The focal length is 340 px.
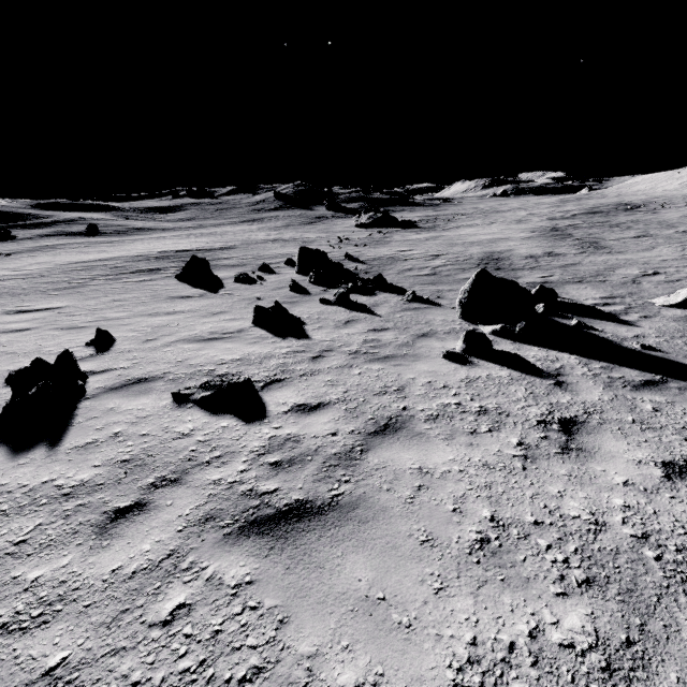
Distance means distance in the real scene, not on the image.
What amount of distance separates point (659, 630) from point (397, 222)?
48.3 m

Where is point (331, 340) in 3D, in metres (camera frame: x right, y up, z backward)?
(-0.27, 0.06, -7.65)

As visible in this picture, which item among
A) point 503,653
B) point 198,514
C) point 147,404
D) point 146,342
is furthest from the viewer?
point 146,342

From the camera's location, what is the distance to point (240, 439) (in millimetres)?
3939

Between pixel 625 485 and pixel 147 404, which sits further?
pixel 147 404

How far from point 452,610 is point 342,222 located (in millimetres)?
57813

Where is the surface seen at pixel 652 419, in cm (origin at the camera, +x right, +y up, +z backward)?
(393, -96, -438)

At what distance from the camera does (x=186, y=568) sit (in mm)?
2387

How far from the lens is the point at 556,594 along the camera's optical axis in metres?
2.24

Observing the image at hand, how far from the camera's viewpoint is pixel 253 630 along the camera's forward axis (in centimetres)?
201

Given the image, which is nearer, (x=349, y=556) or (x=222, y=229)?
(x=349, y=556)

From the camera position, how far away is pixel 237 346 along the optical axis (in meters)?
7.32

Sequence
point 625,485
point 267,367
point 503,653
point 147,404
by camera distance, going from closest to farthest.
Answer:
point 503,653 → point 625,485 → point 147,404 → point 267,367

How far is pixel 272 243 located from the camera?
31.8 meters

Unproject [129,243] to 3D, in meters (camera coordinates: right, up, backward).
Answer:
(-22.64, 10.61, -36.31)

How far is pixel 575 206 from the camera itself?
52.2 meters

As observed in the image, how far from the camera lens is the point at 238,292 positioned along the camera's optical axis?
13.3 metres

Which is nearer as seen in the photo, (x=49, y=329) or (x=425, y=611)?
(x=425, y=611)

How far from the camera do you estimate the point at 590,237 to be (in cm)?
2412

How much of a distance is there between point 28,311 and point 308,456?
12.7 m

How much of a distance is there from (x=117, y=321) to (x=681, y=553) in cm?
1156

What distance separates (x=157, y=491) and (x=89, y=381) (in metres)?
3.54

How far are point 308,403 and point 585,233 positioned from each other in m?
30.1
